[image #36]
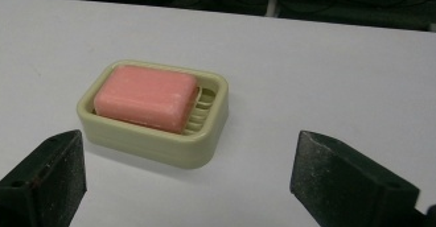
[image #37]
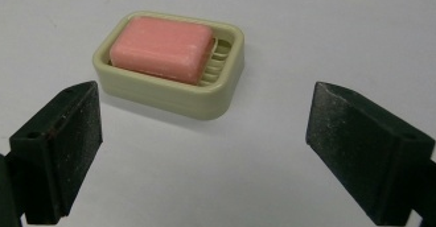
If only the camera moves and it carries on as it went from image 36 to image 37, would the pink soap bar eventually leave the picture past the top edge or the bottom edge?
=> the top edge
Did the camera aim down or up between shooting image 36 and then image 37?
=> down
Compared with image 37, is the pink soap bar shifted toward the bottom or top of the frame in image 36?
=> bottom
